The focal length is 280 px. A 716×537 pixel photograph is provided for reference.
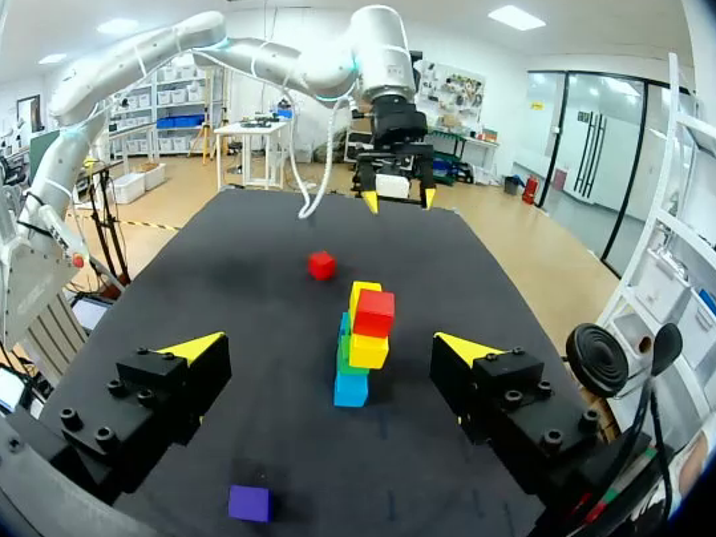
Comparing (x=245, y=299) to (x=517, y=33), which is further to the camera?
(x=517, y=33)

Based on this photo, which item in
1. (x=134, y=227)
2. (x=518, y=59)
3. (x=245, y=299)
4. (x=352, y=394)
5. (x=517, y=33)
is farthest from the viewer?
(x=518, y=59)

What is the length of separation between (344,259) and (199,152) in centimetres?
457.5

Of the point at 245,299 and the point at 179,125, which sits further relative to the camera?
the point at 179,125

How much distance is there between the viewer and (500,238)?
2553 millimetres

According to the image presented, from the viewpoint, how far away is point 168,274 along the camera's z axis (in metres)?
0.381

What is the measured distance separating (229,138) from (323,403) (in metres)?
4.205

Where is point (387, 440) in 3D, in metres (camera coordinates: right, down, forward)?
(0.031, 0.170, 0.238)

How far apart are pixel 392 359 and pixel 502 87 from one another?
510.2cm

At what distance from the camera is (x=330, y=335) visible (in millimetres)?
347

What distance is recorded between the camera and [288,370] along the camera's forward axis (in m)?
0.293

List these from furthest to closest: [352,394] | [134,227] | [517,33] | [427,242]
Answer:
[517,33], [134,227], [427,242], [352,394]

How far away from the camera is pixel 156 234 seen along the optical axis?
5.961 feet

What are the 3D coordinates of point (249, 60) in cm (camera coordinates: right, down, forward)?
(-22.0, -42.4, 42.7)

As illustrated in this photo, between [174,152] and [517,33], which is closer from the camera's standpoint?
[517,33]

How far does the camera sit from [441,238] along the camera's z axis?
623 millimetres

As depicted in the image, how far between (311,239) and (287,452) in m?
0.401

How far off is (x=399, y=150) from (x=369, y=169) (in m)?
0.058

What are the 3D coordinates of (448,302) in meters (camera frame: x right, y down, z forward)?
(0.144, 0.056, 0.433)

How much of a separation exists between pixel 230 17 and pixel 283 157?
2685mm

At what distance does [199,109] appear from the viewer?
11.492ft

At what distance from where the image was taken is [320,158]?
404.5 centimetres

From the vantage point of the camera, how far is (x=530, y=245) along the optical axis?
2524 mm
